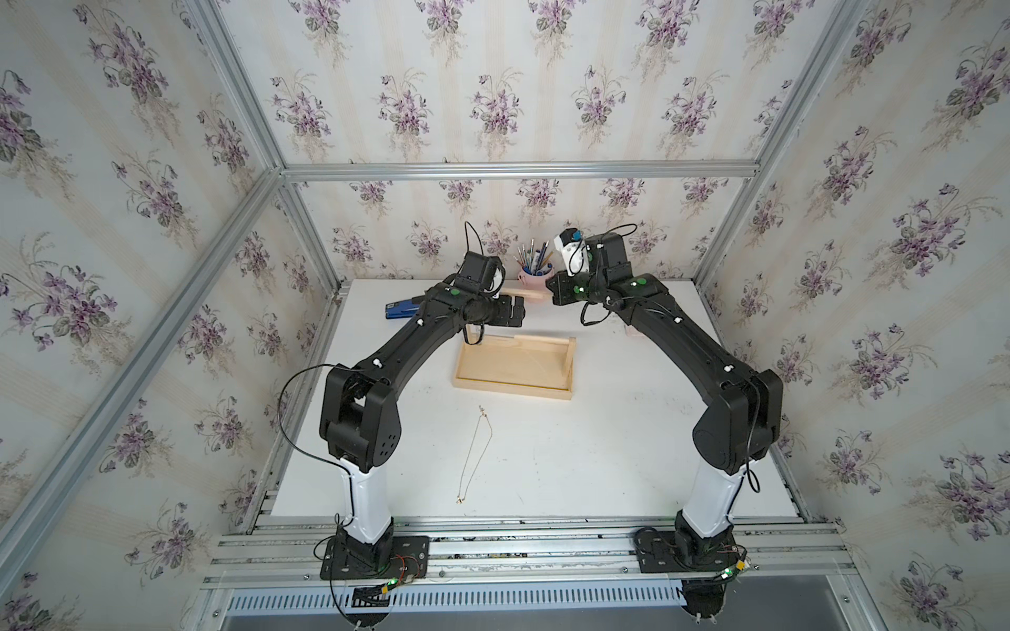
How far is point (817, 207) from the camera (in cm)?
83.2
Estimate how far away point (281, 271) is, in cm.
100.1
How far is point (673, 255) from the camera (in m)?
1.215
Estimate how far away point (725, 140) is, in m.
0.937
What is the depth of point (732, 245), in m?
1.121
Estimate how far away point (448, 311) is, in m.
0.616
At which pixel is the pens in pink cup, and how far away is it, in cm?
(532, 261), 113.8 cm
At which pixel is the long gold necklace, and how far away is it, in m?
(466, 462), 0.867 m
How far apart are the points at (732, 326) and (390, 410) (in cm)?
104.1
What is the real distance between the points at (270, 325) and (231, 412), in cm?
22.6
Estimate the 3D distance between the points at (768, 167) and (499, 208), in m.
0.684
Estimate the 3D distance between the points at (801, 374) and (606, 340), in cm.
44.5
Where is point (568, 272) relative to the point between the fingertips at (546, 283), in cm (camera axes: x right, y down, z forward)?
3.3, -1.2, -10.9
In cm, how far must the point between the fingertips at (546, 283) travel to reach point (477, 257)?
22.0
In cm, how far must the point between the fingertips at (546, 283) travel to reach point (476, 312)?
25.0
